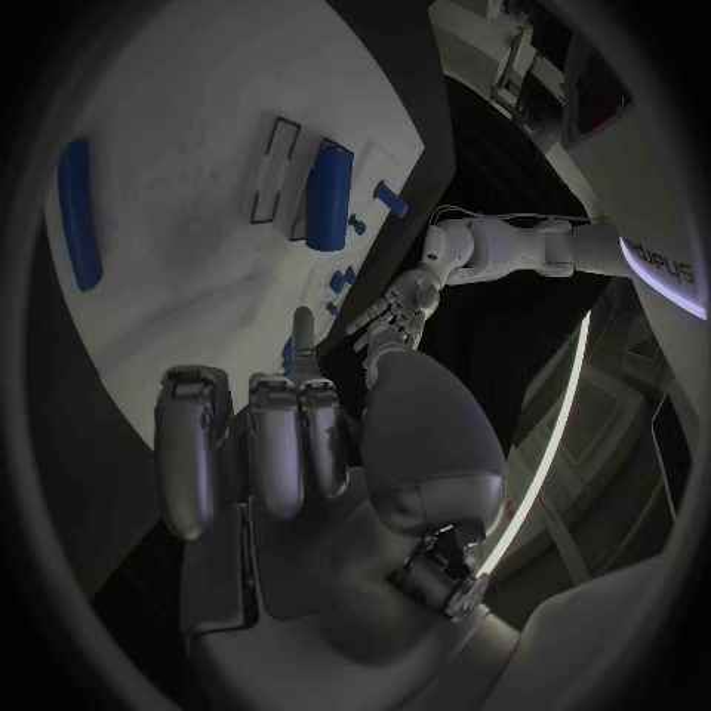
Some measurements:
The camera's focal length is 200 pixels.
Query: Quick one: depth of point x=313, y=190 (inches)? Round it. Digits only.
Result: 5
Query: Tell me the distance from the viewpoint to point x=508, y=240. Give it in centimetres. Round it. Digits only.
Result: 34
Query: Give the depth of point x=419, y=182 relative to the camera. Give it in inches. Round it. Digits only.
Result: 13
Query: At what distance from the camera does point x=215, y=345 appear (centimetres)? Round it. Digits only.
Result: 15
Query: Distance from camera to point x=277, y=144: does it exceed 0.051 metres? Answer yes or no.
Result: Yes.
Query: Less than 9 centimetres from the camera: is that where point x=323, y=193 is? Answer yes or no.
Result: No.
